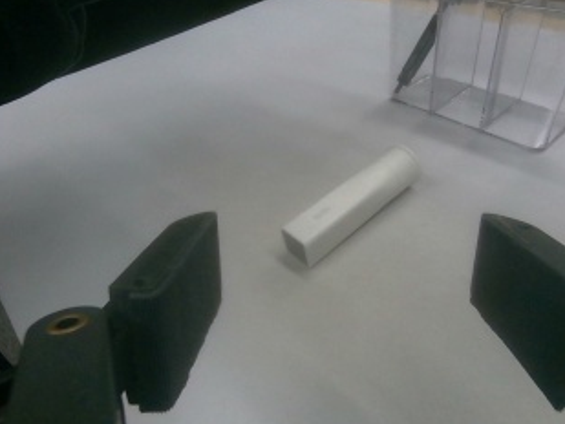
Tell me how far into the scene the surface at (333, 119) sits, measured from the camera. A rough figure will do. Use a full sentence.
Along the camera's viewing axis, the surface at (333, 119) is 31 cm out.
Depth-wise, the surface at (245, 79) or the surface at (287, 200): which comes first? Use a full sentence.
The surface at (245, 79) and the surface at (287, 200) differ in depth, and the closer of them is the surface at (287, 200).
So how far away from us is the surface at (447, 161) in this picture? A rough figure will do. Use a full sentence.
The surface at (447, 161) is at a depth of 25 cm.
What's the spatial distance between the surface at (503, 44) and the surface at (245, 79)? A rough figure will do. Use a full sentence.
The vector from the surface at (503, 44) to the surface at (245, 79) has a length of 23 cm.
